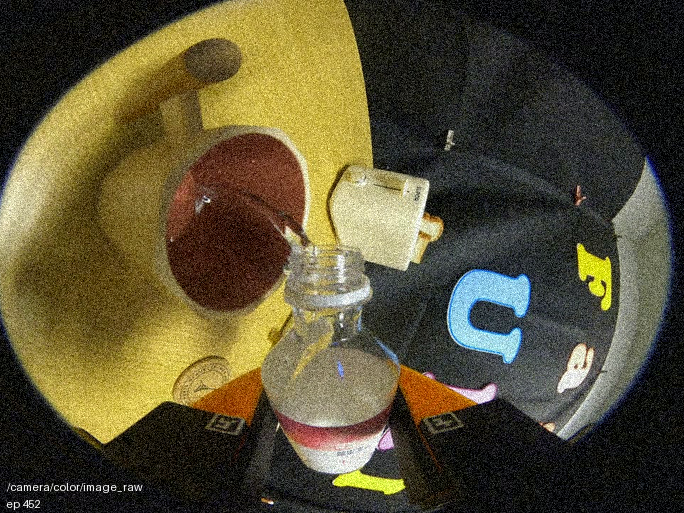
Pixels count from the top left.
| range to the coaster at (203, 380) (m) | 0.185 |
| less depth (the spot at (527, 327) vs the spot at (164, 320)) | spot at (164, 320) |
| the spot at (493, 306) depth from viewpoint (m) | 0.594 |
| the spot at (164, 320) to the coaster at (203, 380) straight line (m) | 0.101 |
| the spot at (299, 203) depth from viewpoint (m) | 0.110 |
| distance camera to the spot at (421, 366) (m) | 0.551 |
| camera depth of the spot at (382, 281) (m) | 0.688 |
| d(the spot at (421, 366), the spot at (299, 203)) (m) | 0.628 |
